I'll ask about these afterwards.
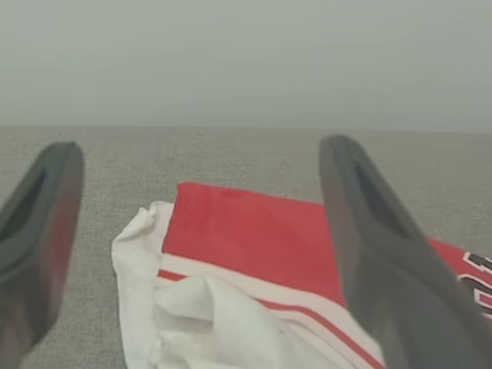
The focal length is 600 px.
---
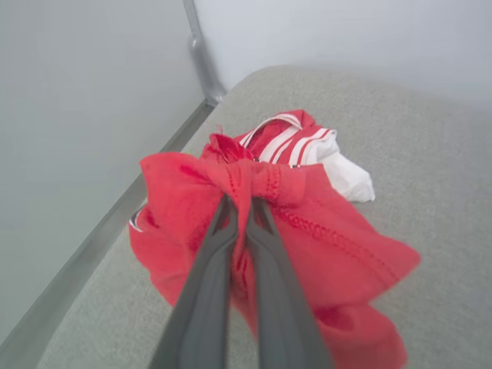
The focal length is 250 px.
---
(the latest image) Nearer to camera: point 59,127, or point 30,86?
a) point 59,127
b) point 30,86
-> b
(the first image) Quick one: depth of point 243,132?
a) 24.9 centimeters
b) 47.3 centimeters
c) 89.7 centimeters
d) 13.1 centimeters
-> b
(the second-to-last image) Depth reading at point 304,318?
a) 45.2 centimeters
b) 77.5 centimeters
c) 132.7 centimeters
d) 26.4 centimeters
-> d
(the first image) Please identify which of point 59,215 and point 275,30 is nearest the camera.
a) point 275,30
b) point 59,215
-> b
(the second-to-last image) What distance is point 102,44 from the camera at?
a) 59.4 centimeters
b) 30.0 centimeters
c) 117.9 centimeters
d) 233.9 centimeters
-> a
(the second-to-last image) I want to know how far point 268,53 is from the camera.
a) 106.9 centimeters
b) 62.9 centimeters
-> b
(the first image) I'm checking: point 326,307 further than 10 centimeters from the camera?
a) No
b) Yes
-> b
